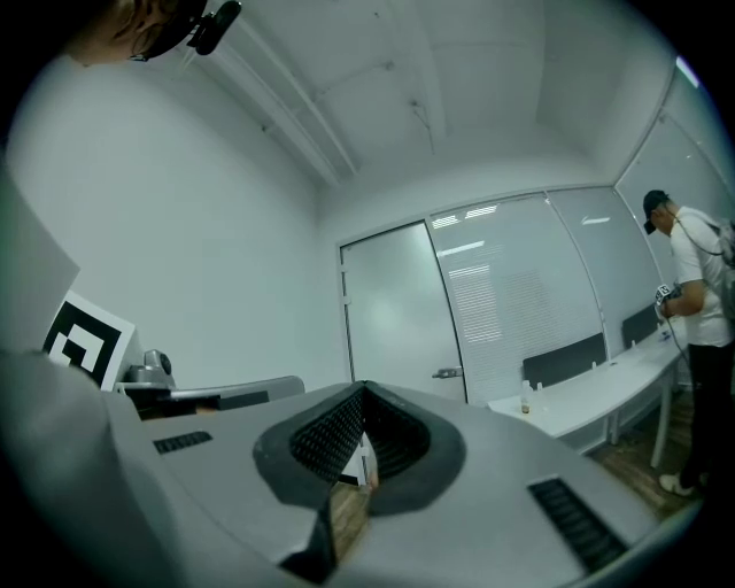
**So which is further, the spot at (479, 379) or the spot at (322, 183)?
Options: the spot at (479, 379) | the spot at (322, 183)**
the spot at (322, 183)

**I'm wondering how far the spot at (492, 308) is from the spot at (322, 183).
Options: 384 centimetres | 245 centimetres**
245 centimetres

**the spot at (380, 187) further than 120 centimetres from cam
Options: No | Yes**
Yes

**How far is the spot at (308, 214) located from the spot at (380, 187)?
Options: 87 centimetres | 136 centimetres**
87 centimetres

